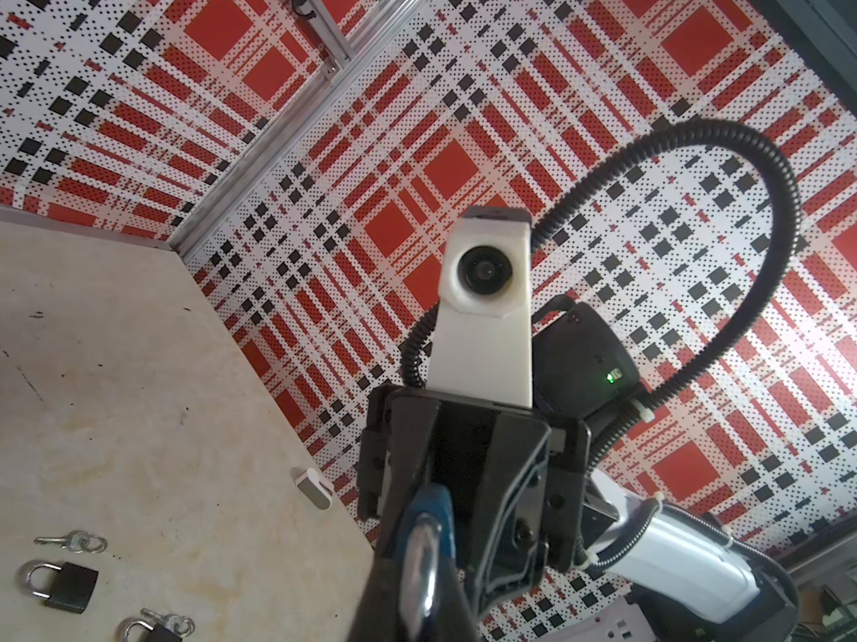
If the gripper moved left, as seen from its wrist camera, would that carry it toward the padlock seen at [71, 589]? Yes
Camera's-eye view: which sideways move, left or right, would risk hitting the padlock? Left
